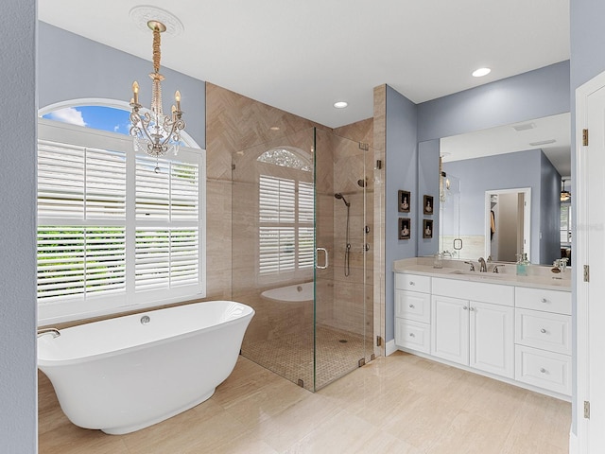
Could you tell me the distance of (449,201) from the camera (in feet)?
11.9

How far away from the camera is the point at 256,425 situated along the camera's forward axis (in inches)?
85.0

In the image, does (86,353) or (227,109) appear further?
(227,109)

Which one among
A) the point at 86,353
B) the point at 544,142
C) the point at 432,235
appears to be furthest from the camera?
the point at 432,235

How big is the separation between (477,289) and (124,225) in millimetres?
3099

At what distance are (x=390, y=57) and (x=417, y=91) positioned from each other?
0.79m

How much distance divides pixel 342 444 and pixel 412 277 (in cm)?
177

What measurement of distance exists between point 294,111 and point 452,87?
72.1 inches

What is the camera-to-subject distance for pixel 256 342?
3.32m

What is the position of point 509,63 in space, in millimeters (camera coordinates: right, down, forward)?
(1812, -1430, 2811)

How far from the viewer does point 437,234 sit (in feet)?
12.2

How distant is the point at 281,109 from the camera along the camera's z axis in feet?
13.2

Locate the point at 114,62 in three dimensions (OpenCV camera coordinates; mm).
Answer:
(-1529, -1337, 2611)

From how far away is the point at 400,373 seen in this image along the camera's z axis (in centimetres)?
292

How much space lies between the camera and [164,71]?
2.92 m

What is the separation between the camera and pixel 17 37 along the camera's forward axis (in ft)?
2.33

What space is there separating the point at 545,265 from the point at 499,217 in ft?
1.95

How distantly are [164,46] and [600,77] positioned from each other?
112 inches

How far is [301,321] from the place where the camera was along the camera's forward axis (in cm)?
308

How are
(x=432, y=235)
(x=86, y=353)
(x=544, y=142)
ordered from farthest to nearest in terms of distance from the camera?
1. (x=432, y=235)
2. (x=544, y=142)
3. (x=86, y=353)

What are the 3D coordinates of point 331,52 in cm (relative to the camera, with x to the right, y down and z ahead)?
(24, -145, 267)

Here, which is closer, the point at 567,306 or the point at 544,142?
the point at 567,306

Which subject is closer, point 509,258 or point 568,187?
point 568,187
